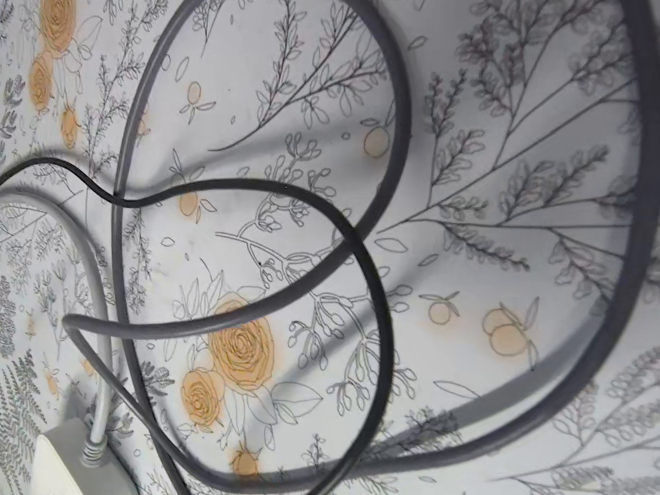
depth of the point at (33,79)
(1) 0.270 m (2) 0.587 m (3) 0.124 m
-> (1)
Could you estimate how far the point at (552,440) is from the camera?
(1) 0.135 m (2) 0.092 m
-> (1)
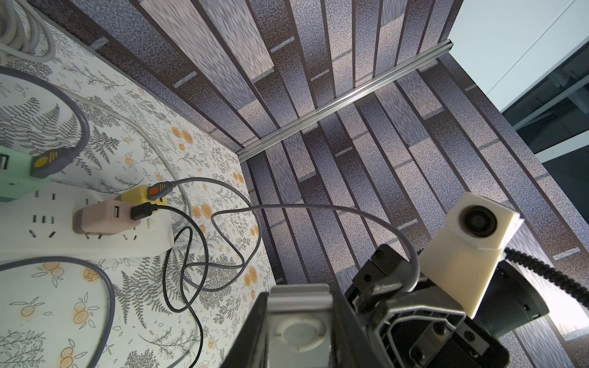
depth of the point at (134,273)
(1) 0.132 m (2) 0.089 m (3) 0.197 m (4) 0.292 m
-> (4)
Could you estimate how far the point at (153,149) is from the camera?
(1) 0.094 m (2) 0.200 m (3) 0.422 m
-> (3)
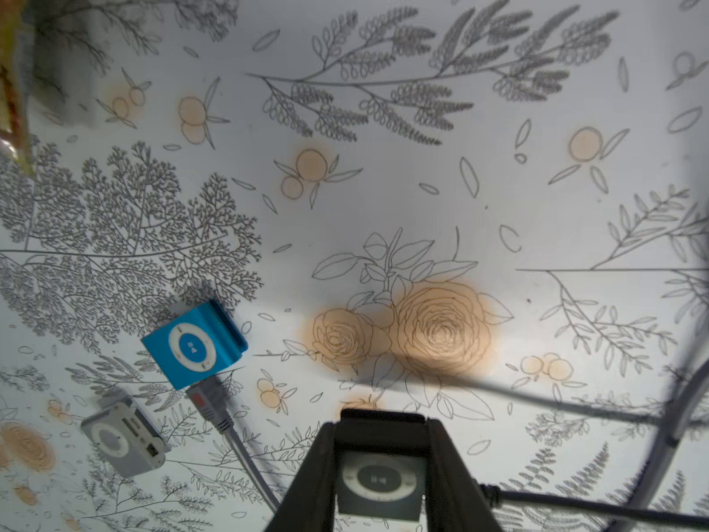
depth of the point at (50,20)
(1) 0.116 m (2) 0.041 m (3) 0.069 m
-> (1)
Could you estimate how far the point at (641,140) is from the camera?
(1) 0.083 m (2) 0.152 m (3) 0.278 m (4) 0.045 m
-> (1)
